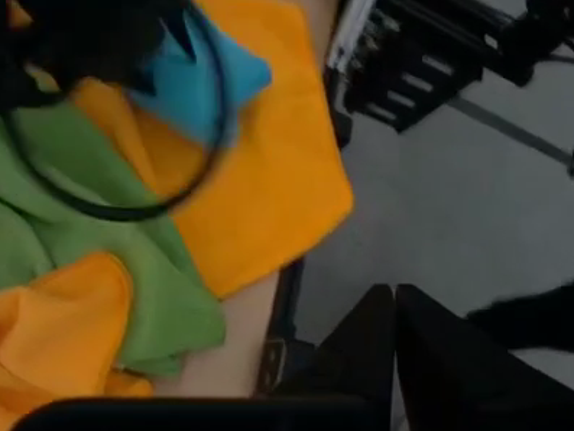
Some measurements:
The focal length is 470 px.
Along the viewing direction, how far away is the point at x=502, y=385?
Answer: about 0.057 metres
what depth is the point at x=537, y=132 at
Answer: about 1.881 metres
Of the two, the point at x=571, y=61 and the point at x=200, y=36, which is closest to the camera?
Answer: the point at x=200, y=36
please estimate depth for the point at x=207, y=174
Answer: about 0.406 metres
